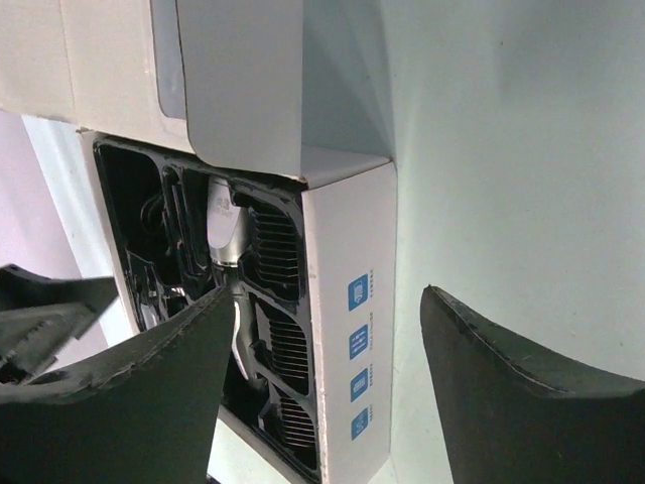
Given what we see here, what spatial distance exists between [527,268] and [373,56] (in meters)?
0.119

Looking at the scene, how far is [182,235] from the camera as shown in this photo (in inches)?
11.80

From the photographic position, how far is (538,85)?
157 mm

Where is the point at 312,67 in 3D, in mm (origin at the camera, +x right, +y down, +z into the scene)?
(-5, -94, 232)

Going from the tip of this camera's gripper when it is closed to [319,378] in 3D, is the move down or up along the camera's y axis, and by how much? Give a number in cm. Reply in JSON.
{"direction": "down", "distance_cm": 5.1}

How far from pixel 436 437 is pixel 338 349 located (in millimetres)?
93

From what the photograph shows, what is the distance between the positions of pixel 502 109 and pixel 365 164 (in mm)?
65

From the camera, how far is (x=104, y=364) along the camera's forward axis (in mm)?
80

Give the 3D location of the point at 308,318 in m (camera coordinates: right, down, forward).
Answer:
(-0.007, 0.037, 0.212)

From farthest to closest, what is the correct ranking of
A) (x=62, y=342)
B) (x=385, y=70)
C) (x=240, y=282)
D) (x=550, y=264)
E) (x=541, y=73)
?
(x=62, y=342)
(x=240, y=282)
(x=385, y=70)
(x=550, y=264)
(x=541, y=73)

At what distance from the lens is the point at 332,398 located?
0.226m

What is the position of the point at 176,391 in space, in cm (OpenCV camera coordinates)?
(-3.1, 3.2, 9.2)

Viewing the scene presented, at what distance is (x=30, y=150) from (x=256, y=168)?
0.785 meters

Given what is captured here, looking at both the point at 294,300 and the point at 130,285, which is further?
the point at 130,285

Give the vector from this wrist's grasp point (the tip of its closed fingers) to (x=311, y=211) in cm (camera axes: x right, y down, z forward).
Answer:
(-0.6, -3.1, 3.7)

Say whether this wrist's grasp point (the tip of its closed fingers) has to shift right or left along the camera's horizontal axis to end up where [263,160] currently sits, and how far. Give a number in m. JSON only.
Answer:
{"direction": "left", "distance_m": 0.026}

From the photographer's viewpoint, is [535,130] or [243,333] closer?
[535,130]

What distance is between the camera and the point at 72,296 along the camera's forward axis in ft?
1.403

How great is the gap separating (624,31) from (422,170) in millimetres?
91

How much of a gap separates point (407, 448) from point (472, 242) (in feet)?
0.512

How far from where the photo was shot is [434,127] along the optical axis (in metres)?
0.193

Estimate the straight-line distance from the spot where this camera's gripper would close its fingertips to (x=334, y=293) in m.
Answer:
0.063

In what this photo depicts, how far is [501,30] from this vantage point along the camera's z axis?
16.0 centimetres

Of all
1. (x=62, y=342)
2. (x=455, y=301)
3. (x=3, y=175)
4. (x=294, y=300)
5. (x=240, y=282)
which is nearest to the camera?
(x=455, y=301)

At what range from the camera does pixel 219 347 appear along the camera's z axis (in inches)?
5.03

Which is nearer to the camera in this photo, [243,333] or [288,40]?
[288,40]

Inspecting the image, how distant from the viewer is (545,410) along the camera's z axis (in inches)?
2.52
